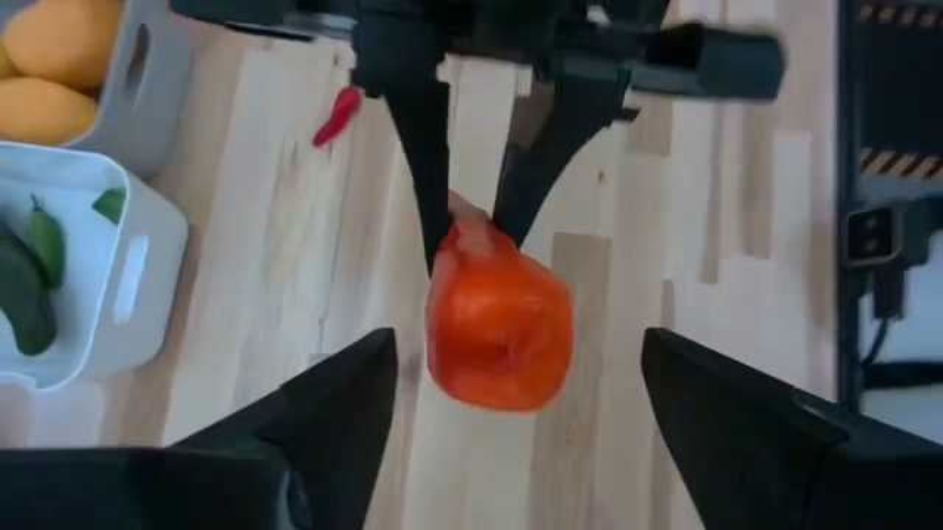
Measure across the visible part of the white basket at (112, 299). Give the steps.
Real size ≈ 13.3 cm
Edges: (94, 153), (94, 377)
Apparent size = 377 - 153 = 224 px
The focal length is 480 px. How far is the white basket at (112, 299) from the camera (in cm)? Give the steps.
Distance = focal length × real size / apparent size = 480 × 13.3 / 224 = 28.5 cm
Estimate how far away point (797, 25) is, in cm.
41.1
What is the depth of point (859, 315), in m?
0.368
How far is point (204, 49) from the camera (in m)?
0.378
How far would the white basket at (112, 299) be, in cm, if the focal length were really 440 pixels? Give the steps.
Distance = focal length × real size / apparent size = 440 × 13.3 / 224 = 26.1 cm
